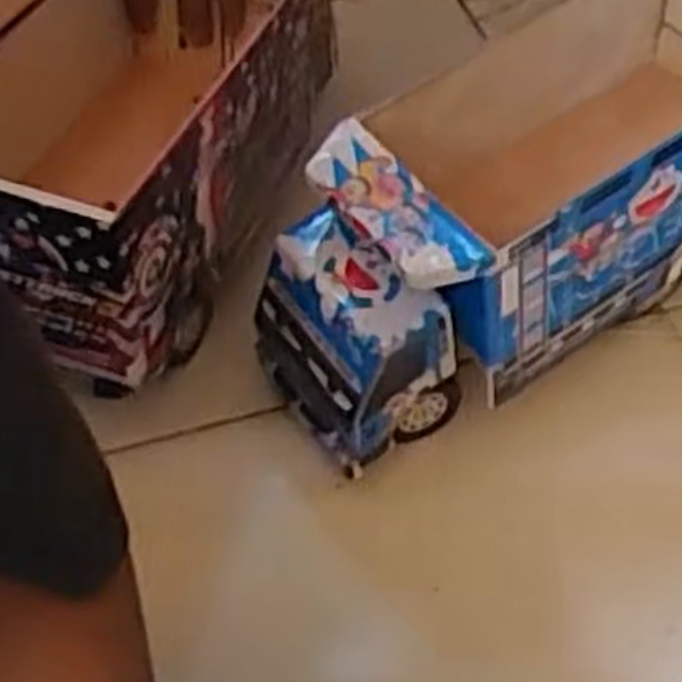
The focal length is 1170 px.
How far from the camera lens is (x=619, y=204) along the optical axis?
1.968 feet

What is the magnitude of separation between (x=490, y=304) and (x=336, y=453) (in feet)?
0.426

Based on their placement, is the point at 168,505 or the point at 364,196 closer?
the point at 364,196

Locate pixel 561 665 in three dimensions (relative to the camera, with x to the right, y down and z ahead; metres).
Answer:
(0.115, 0.168, 0.613)

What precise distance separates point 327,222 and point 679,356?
26.3cm

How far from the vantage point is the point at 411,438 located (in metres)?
0.687

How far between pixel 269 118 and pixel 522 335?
0.677 ft

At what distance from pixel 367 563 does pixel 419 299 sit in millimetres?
157

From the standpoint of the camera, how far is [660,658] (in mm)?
615

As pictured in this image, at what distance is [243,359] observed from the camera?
0.713 metres

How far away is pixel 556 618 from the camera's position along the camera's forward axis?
62.7cm

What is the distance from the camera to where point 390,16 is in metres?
1.012

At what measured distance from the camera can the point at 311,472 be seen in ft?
2.232

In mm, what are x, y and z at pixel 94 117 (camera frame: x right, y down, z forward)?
(-169, -155, 815)

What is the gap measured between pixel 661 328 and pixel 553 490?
153mm

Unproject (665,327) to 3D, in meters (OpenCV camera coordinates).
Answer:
(0.212, -0.009, 0.758)

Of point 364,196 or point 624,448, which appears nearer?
point 364,196

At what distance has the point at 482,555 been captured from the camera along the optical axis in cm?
64.7

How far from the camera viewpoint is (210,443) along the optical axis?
69.4cm

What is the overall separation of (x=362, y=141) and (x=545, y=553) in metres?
0.246
